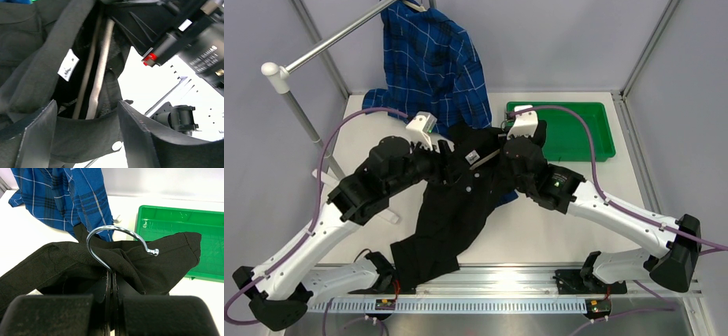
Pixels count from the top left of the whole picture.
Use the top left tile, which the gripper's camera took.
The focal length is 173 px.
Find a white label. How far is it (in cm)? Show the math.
Position in the image: (67, 64)
Opposite edges: (62, 77), (74, 54)
Apparent size = √((74 - 62)² + (77 - 54)²) = 26 px
Real size ≈ 3.1 cm
Depth = focal length × real size / apparent size = 173 × 3.1 / 26 = 20.6 cm
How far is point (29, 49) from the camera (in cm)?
37.3
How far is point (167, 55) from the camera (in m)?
0.180
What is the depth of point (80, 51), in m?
0.232
